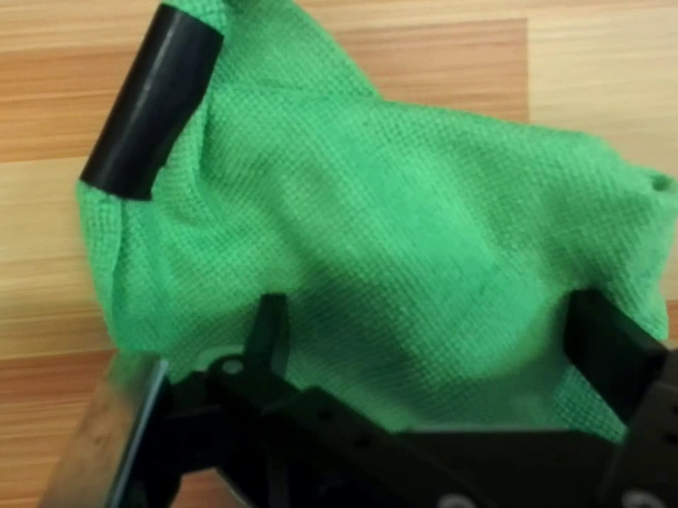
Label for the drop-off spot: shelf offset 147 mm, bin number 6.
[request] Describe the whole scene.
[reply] A crumpled green cloth with a woven texture lies on a wood-patterned surface, with a smooth black piece across its upper left. The dark jaws of a gripper reach in from the bottom of the view.
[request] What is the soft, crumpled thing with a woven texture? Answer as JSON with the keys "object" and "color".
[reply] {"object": "cloth", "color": "green"}
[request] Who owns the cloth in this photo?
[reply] The photo can't show who owns the cloth.
[request] Any idea how far point 580,360 is from point 93,145? Tell me briefly.
[reply] Straight-line distance, point 580,360 to point 93,145: 15.7 cm.
[request] Pick the nearer of the blurred metallic strip located at 114,431 and point 580,360. Answer in a sentence.
[reply] Of the two, the blurred metallic strip located at 114,431 and point 580,360, the one nearest the camera is the blurred metallic strip located at 114,431.
[request] Range to point 554,445? Tell me briefly.
[reply] Along the camera's viewing axis, point 554,445 is 9.1 cm out.
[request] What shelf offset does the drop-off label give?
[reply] The label gives a shelf offset of 147 mm.
